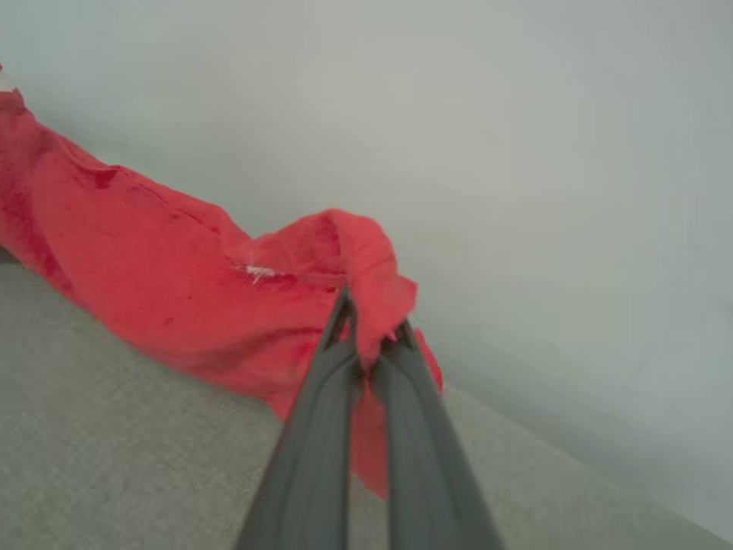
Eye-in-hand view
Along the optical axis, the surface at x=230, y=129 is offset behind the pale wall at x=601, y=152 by 13.3cm.
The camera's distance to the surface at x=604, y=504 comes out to 25.2cm.
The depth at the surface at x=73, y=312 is 22.6cm.
